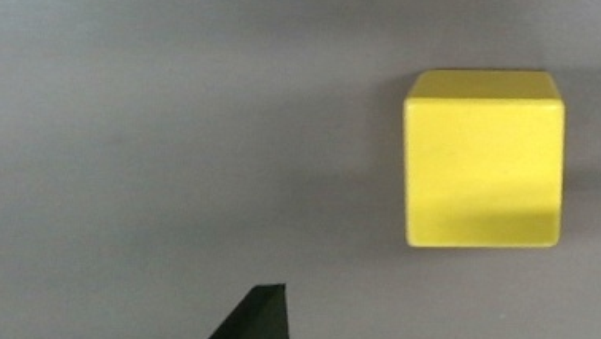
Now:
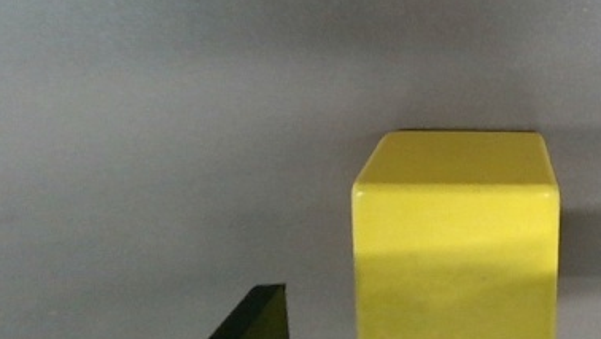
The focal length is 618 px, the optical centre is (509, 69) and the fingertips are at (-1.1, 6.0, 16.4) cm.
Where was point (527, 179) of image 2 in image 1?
[539, 95]
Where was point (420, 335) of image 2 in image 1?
[456, 216]
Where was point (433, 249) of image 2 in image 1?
[467, 148]
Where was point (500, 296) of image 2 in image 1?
[517, 186]
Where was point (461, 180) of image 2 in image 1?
[489, 97]
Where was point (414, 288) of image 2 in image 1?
[452, 179]
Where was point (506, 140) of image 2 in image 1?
[521, 75]
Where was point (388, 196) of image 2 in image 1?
[433, 107]
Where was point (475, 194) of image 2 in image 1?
[500, 106]
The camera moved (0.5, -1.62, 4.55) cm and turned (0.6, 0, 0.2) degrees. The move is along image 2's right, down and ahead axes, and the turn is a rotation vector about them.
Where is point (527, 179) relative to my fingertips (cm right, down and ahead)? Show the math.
In image 1: (539, 95)
Lens distortion: small
Without the rotation = (539, 95) rotated by (-0.6, 0, -0.2) degrees = (539, 101)
Parallax in y = 101 - 179 = -78 px
Pixels from centre = 101 - 69 = 32 px
Depth = (focal length * move down - pixels from centre * move ahead) / parallax = (618 * (-1.62) - 32 * 4.55) / (-78) = (-1001.16 - 145.6) / (-78) = -1146.76 / (-78) = 14.7 cm
Right of the camera = (x - centre x) * depth / focal length = (527 - 509) * 14.7 / 618 = 0.4 cm
Down from the camera = (y - centre y) * depth / focal length = (179 - 69) * 14.7 / 618 = 2.6 cm
Offset = (right, down, depth) - fingertips = (0.4, 2.6, 14.7) - (-1.1, 6.0, 16.4) = (1.5, -3.4, -1.7) cm
Would closing now pinch that exact spot? no
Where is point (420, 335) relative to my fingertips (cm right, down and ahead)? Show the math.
In image 1: (456, 216)
Lens distortion: small
Without the rotation = (456, 216) rotated by (-0.6, 0, -0.2) degrees = (456, 223)
Parallax in y = 223 - 335 = -112 px
Pixels from centre = 223 - 69 = 154 px
Depth = (focal length * move down - pixels from centre * move ahead) / parallax = (618 * (-1.62) - 154 * 4.55) / (-112) = (-1001.16 - 700.7) / (-112) = -1701.86 / (-112) = 15.2 cm
Right of the camera = (x - centre x) * depth / focal length = (420 - 509) * 15.2 / 618 = -2.2 cm
Down from the camera = (y - centre y) * depth / focal length = (335 - 69) * 15.2 / 618 = 6.5 cm
Offset = (right, down, depth) - fingertips = (-2.2, 6.5, 15.2) - (-1.1, 6.0, 16.4) = (-1.1, 0.5, -1.2) cm
Would closing now pinch that exact spot? yes
